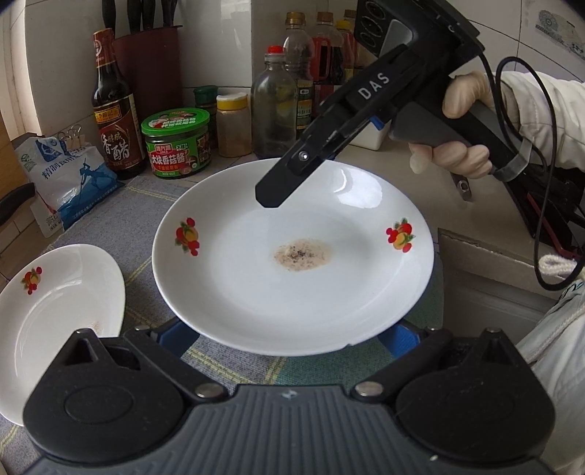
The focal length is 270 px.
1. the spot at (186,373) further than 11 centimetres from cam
no
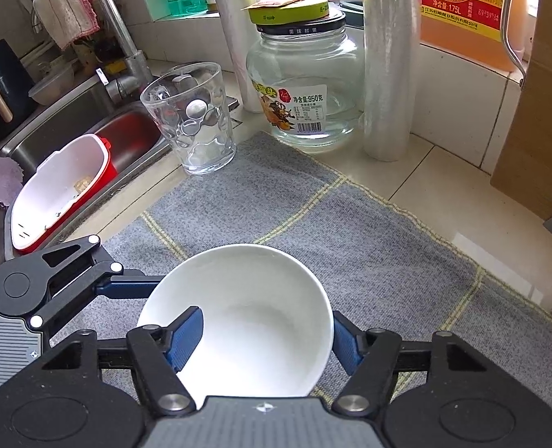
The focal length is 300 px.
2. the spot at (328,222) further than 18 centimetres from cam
yes
